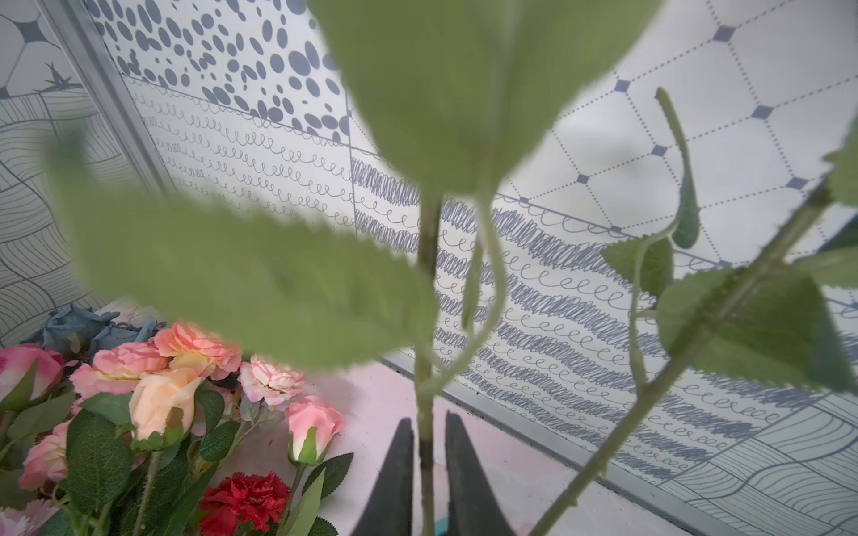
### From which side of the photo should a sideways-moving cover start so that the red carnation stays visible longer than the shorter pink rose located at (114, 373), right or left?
left

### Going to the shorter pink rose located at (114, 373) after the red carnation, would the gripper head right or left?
left

